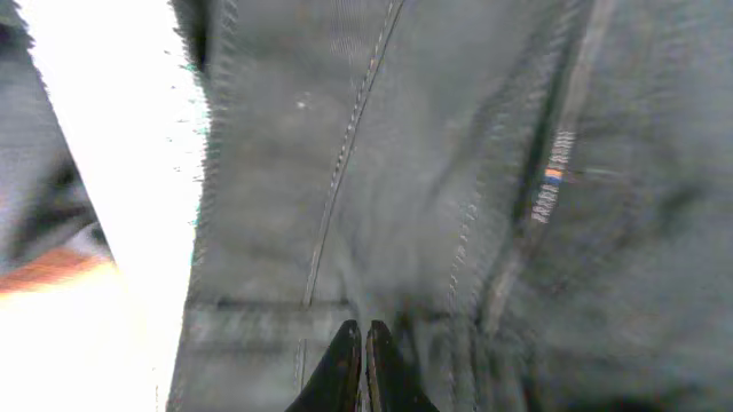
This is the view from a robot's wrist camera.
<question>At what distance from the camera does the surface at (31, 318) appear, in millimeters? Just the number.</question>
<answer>152</answer>
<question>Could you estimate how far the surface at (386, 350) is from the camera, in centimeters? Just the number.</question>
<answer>7</answer>
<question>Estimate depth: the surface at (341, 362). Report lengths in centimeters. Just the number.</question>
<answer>7</answer>
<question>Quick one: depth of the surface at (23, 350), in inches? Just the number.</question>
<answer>6</answer>
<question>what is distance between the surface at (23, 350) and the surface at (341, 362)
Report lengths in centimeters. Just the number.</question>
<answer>17</answer>
